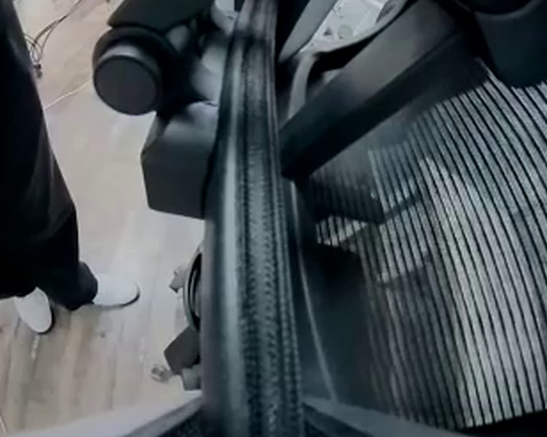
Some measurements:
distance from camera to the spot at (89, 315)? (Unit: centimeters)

about 83.0 centimeters

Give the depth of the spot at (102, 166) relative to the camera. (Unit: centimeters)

about 112.0 centimeters

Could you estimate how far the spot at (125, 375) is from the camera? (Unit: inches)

about 30.9 inches

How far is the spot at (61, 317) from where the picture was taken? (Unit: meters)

about 0.779 meters

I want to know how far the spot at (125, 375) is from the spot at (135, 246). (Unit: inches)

about 20.3 inches

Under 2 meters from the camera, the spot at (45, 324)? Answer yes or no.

yes

